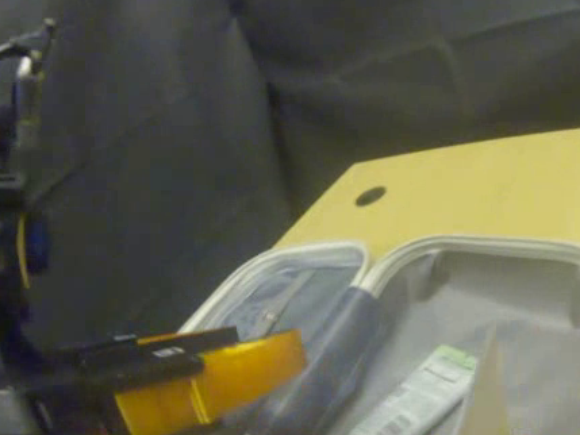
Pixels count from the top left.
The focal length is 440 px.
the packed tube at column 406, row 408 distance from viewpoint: 0.280 meters
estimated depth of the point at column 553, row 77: 0.636 meters
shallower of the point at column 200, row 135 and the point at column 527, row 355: The point at column 527, row 355
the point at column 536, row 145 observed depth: 0.577 meters
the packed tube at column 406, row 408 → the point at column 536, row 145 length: 0.509 meters
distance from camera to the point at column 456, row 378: 0.284 meters
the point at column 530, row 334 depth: 0.293 meters
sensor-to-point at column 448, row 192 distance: 0.597 meters
